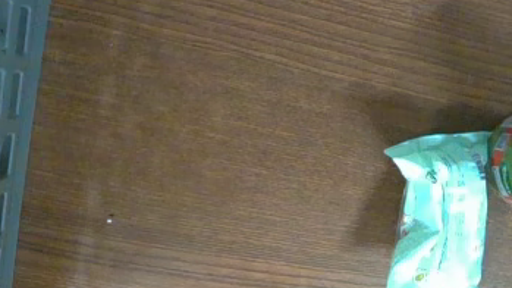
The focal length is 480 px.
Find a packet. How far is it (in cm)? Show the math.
Location: (439, 160)
Edges: (398, 225), (485, 224)
Span in pixels = √((485 - 398)² + (225 - 224)²) = 87 px
Actual span ≈ 5.6 cm
Depth = focal length × actual span / span in pixels = 480 × 5.6 / 87 = 30.9 cm
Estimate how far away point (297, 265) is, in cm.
35.4
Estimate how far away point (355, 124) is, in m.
0.338
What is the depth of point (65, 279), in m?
0.348
